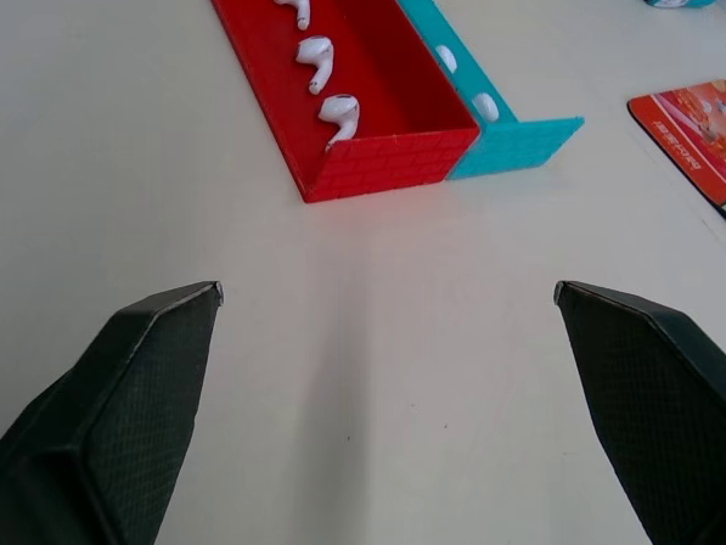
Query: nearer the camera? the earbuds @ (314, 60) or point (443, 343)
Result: point (443, 343)
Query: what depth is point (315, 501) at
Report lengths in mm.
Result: 141
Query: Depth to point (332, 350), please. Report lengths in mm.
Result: 168
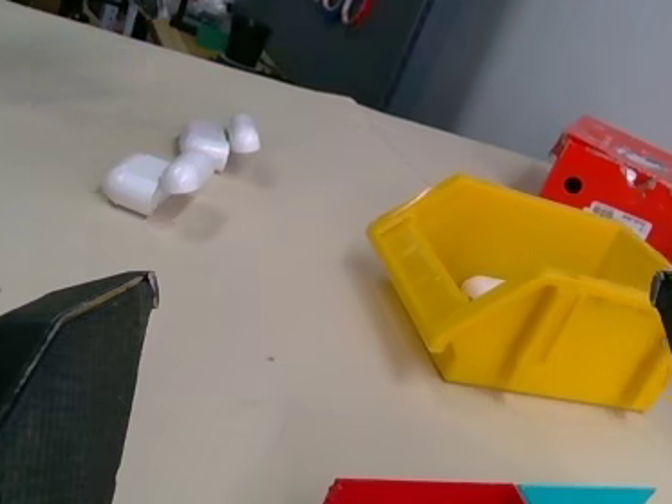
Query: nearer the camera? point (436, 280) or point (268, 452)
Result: point (268, 452)
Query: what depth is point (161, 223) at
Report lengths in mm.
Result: 410
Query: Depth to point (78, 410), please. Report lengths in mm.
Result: 76
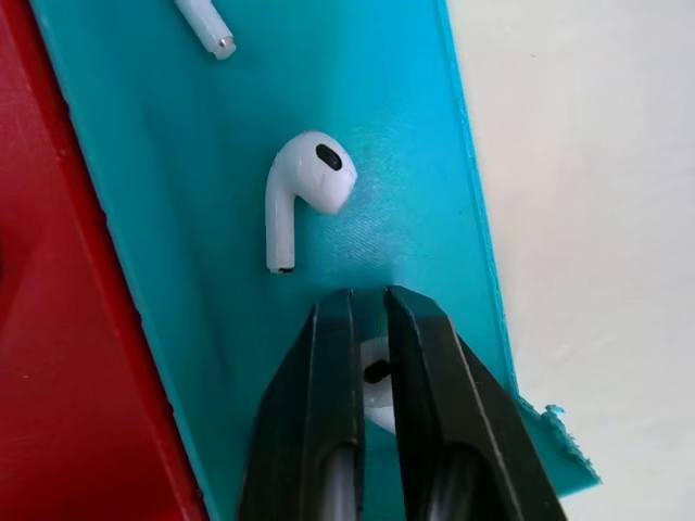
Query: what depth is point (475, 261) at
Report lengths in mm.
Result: 108
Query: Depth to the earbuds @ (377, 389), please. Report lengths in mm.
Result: 92
